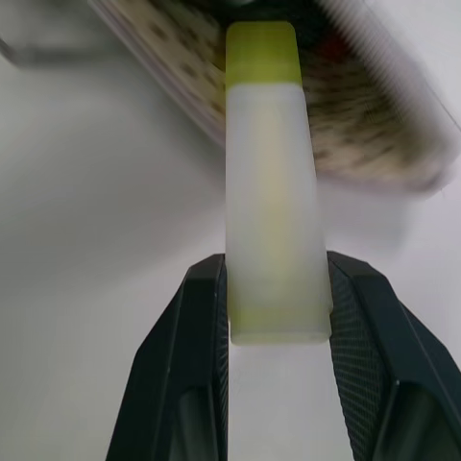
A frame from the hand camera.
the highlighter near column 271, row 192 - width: 0.023m
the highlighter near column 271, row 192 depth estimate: 0.094m
